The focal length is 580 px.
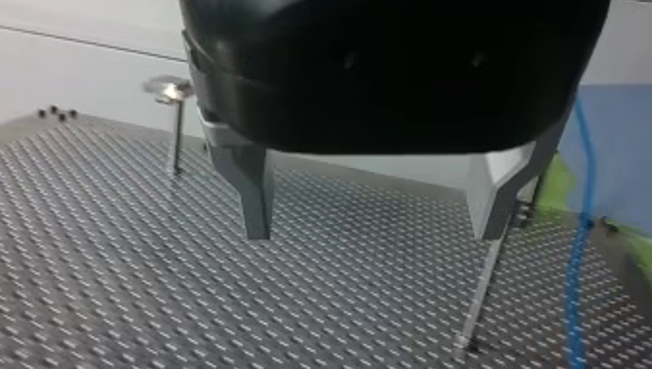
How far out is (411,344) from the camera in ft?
1.450

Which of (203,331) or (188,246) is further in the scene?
(188,246)

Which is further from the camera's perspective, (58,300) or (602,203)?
(602,203)

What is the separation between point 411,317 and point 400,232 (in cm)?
17.6

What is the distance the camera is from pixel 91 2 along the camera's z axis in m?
1.350

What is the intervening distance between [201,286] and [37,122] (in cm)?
46.7

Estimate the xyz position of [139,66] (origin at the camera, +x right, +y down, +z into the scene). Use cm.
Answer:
(-40.9, -25.8, 130.2)

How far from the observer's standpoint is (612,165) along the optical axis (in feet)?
3.443

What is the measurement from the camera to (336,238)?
602mm

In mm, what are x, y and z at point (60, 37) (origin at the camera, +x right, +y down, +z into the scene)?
(-579, -320, 1300)

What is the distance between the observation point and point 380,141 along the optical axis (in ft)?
0.328

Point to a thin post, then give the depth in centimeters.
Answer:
[479, 294], 44.2 centimeters

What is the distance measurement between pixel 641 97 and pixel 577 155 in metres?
0.225

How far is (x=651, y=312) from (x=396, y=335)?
0.283m

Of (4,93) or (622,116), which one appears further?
(4,93)

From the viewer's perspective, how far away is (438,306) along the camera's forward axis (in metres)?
0.505

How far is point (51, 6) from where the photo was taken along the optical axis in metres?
1.358

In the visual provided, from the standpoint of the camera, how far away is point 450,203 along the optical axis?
0.767 meters
